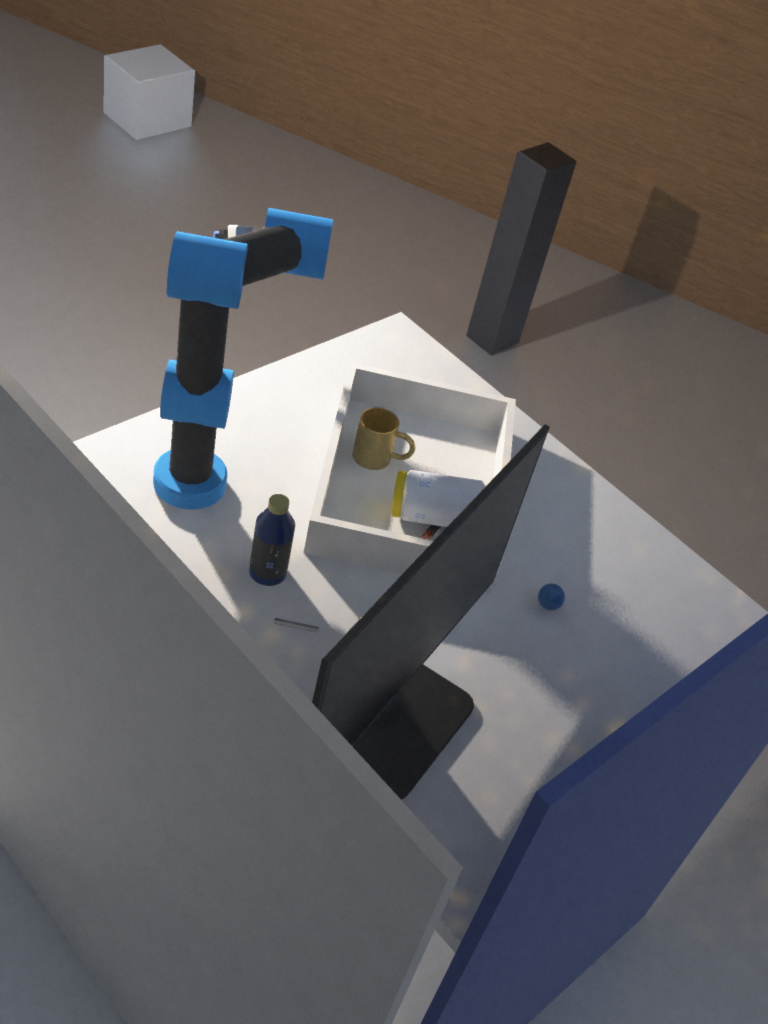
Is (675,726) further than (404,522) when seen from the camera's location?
No

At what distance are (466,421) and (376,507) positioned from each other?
0.285 metres

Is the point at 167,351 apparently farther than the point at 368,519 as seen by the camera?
Yes

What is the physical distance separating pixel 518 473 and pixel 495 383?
223.8 cm

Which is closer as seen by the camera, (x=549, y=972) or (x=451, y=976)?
(x=451, y=976)

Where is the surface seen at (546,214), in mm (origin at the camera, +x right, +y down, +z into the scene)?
(477, -874, 3530)

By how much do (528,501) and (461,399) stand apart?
0.222 metres

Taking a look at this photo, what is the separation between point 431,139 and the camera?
4.368m

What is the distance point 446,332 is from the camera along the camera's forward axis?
3.898m

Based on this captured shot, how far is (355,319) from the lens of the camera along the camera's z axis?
3861mm

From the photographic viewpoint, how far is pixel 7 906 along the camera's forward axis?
2.336m

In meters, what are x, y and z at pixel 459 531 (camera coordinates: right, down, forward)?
(0.090, 0.023, 1.439)

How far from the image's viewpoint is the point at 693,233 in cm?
412.6

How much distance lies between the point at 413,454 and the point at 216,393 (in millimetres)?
441

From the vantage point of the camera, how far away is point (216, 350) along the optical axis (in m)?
1.710

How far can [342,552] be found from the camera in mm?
1865

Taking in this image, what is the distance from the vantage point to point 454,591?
1589 mm
